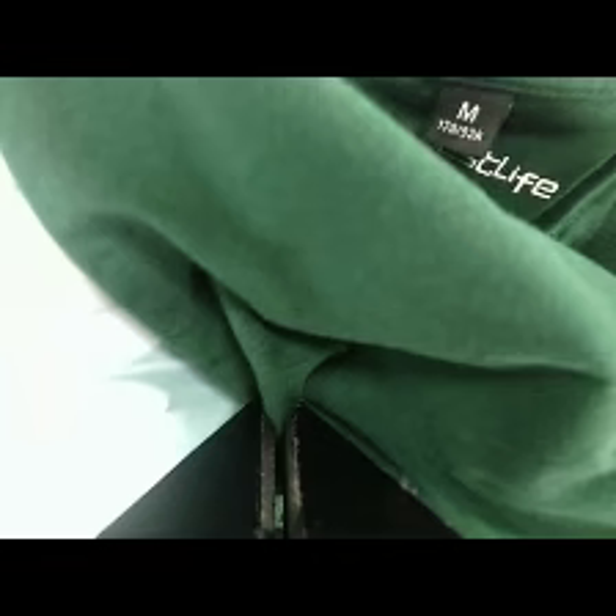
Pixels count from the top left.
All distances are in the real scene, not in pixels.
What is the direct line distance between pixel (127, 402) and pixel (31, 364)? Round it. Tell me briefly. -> 3 cm or so.
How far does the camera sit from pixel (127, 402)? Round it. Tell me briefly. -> Approximately 16 cm.
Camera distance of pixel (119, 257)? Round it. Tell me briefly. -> Depth: 13 cm.
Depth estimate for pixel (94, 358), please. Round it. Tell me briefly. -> About 15 cm.
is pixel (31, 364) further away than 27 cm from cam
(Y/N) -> N
